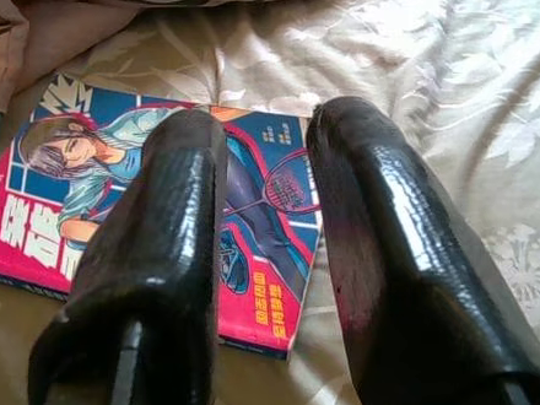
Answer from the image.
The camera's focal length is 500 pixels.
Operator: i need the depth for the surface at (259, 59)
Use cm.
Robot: It's 37.7 centimetres away.
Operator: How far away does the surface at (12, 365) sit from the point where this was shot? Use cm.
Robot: It's roughly 26.6 centimetres from the lens.
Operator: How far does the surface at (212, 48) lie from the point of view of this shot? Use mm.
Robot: The surface at (212, 48) sits about 385 millimetres away.
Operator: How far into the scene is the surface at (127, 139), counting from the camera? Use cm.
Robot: Roughly 32.3 centimetres from the viewpoint.
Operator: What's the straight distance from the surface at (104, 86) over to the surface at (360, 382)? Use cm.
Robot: Best guess: 33.1 centimetres.
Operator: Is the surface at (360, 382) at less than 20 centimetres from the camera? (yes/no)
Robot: yes
